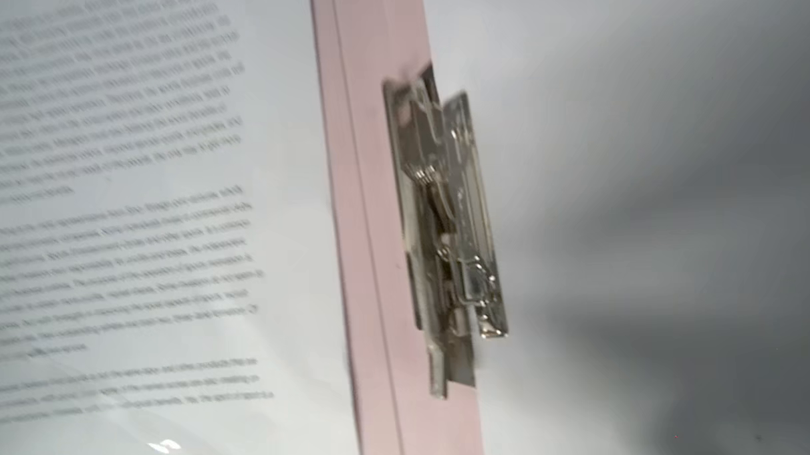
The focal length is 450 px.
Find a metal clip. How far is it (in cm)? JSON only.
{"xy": [430, 128], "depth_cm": 14.0}
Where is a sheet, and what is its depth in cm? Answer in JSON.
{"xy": [105, 309], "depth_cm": 19.8}
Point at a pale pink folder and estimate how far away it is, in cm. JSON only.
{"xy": [421, 435], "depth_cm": 15.4}
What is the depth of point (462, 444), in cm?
14.1
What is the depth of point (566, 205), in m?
0.112
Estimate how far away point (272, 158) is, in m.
0.183
